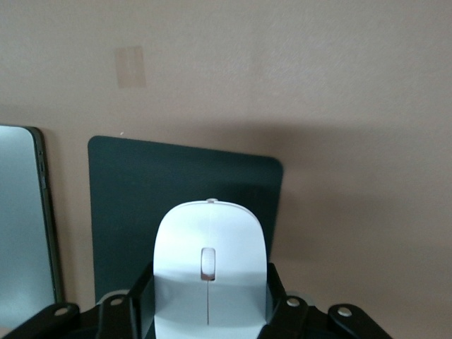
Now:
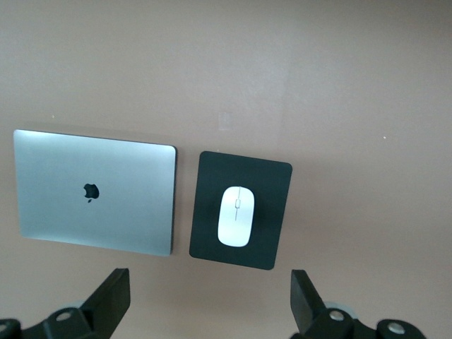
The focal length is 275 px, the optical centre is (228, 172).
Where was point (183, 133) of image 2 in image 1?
[50, 99]
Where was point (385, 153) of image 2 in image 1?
out of view
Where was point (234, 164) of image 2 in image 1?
[158, 160]
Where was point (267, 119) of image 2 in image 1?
[219, 54]
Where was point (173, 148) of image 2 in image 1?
[28, 133]
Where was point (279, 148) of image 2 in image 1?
[251, 123]
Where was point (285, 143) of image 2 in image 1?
[264, 109]
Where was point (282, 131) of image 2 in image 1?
[257, 83]
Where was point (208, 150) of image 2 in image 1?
[103, 133]
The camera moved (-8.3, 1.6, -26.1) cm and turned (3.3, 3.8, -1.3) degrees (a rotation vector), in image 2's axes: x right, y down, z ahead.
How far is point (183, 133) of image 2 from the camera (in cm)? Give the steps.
Match in image 1: (50, 99)
Lens distortion: small
Corrected for the turn = (50, 99) rotated by (-3.3, -3.8, 1.3) degrees = (27, 108)
Parallax in x = 27 - 183 = -156 px
Pixels from centre = 27 - 228 = -201 px
Depth = (focal length * move right - pixels from centre * move ahead) / parallax = (275 * (-8.3) - (-201) * (-26.1)) / (-156) = (-2282.5 - 5246.1) / (-156) = -7528.6 / (-156) = 48.3 cm
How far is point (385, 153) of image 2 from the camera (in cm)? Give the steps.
Match in image 1: out of view, so can't triangulate
Estimated depth ≈ 45.6 cm
